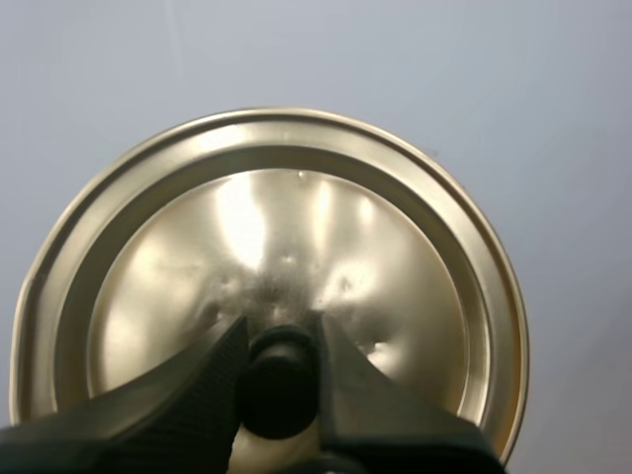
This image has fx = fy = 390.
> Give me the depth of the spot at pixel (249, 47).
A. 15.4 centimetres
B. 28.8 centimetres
B
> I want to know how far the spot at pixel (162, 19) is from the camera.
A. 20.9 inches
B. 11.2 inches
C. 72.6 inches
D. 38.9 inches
B
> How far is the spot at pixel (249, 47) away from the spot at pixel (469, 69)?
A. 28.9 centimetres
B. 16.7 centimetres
B
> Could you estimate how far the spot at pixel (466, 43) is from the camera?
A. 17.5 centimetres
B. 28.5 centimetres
B
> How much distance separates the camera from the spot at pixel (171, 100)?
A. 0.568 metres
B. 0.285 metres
B
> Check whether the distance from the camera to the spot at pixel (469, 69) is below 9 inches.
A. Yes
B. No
B
